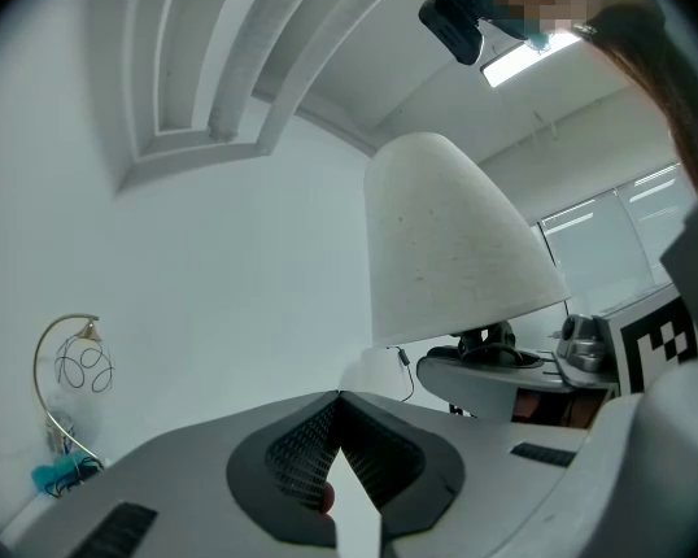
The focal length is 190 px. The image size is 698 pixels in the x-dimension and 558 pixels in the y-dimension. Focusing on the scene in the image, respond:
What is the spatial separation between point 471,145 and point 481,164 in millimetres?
414

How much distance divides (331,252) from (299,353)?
1.494ft

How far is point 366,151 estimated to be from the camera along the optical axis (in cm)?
171.1

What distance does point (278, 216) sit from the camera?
0.766 meters

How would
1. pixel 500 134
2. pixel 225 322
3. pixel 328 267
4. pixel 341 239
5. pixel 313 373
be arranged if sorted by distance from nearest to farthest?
pixel 225 322, pixel 313 373, pixel 328 267, pixel 341 239, pixel 500 134

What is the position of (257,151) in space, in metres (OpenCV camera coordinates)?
(-0.429, -0.616, 0.802)

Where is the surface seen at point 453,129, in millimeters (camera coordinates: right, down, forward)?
(1285, -1866, 1962)

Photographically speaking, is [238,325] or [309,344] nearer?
[238,325]

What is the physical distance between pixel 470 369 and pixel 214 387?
63.2 cm

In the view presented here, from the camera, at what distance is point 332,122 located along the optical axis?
1.549m

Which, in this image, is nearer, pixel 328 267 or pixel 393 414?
pixel 393 414

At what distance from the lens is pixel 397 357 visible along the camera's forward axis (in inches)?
26.02

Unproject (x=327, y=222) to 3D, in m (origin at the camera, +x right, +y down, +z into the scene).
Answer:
(-0.101, -0.271, 0.920)

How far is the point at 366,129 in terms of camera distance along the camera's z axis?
1863 mm

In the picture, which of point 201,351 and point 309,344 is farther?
point 309,344

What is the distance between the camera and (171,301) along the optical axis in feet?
1.489

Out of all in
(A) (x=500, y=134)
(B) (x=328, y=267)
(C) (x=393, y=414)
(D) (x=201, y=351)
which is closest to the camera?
(C) (x=393, y=414)

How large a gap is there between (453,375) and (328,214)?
925 millimetres

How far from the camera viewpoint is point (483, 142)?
2.062m

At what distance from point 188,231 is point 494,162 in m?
3.460

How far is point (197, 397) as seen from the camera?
0.414 meters

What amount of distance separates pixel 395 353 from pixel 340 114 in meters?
2.168

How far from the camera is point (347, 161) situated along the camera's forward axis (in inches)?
47.66
